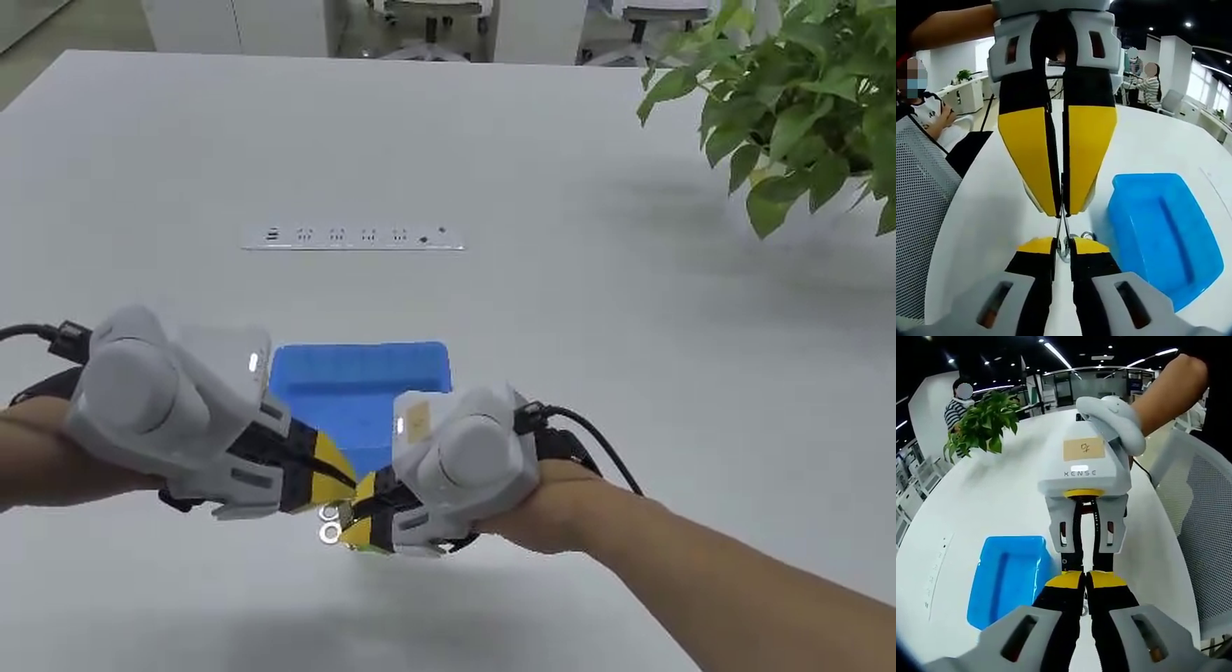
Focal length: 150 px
Measure the surface at (x=976, y=555) to the container at pixel (x=1006, y=575), straight line. I need it in m. Leave out the unit.
0.109

Measure the surface at (x=1122, y=540) to the surface at (x=1019, y=476), straight line. I need it in m. Leave out the unit.
0.435

Measure the surface at (x=982, y=587) to the surface at (x=1023, y=549), straight line. I need it in m. Leave out the unit.
0.107

Measure the surface at (x=1005, y=595) to the surface at (x=1032, y=544), straight line. I need it in m. Leave out the unit.
0.112

Given the surface at (x=976, y=555) and the surface at (x=1005, y=595), return the one farther from the camera.
surface at (x=976, y=555)

